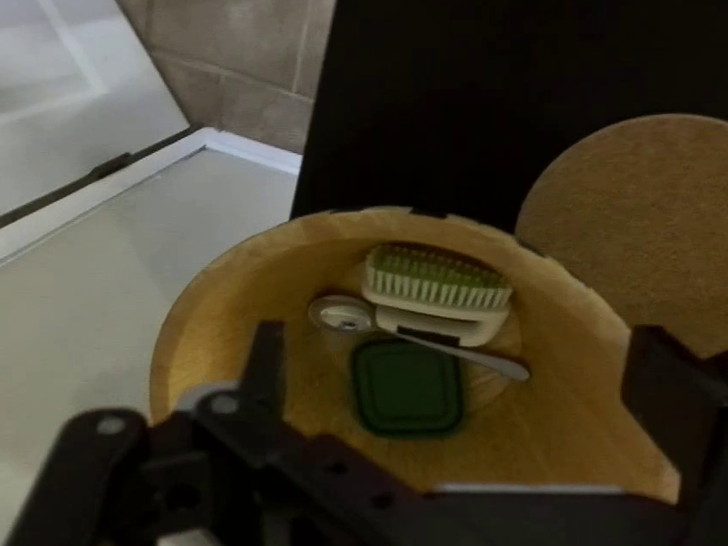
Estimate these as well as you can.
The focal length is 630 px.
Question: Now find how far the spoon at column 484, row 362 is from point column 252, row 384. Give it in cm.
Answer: 38.0 centimeters

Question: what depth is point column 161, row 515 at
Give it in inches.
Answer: 4.4 inches

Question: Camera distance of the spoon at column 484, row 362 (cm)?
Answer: 48.5 centimeters

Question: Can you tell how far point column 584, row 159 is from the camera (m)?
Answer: 0.417 meters

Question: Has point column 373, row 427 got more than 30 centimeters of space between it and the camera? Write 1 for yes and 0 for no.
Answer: 1

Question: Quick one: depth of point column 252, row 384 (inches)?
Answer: 4.9 inches

